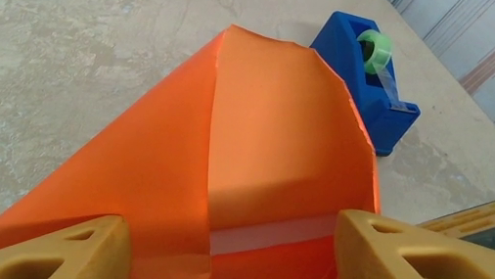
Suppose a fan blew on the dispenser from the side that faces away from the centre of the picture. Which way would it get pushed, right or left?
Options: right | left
left

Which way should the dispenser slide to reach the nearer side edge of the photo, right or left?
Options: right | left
right

